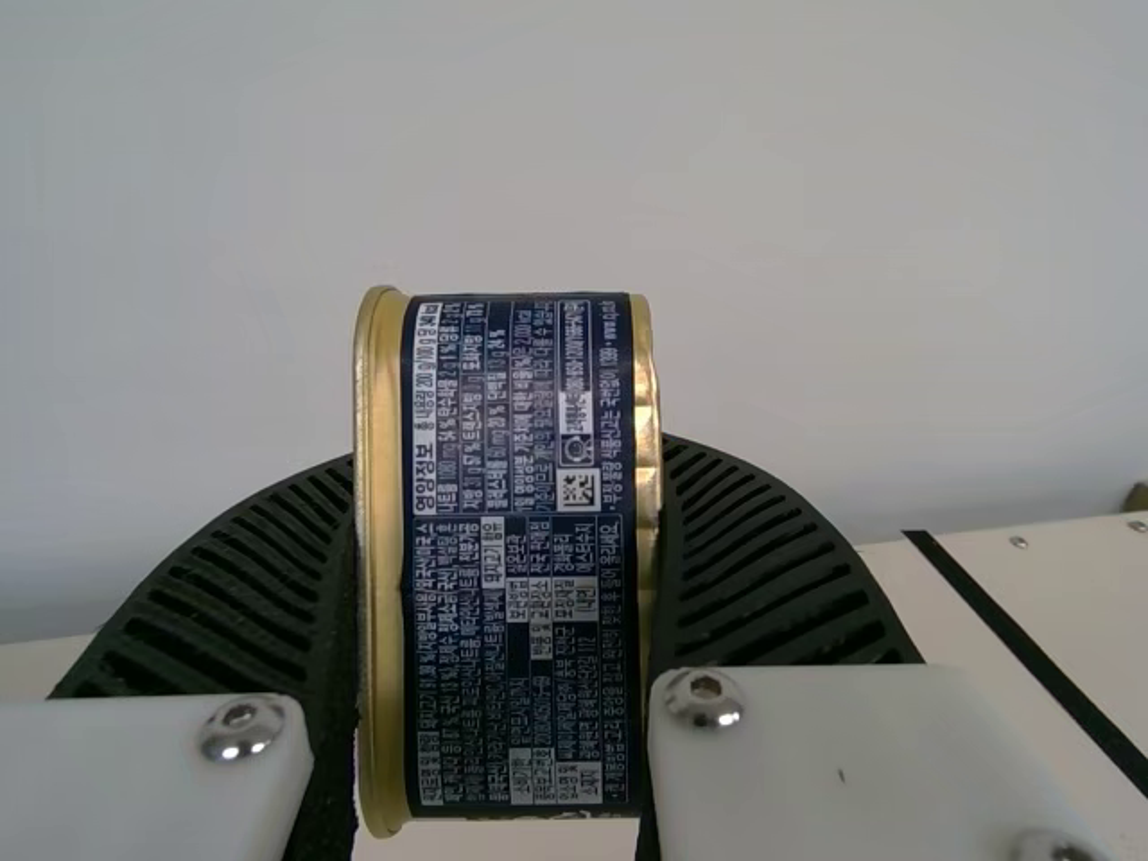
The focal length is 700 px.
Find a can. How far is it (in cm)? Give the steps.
Pixel: (508, 426)
Edges: (505, 295), (513, 817)
Size in the image = √((513 - 505)² + (817 - 295)²) = 522 px
Actual size ≈ 7.7 cm
Distance = focal length · actual size / size in the image = 700 · 7.7 / 522 = 10.3 cm
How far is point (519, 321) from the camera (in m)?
0.105
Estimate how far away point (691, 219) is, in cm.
43.6
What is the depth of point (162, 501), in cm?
46.2
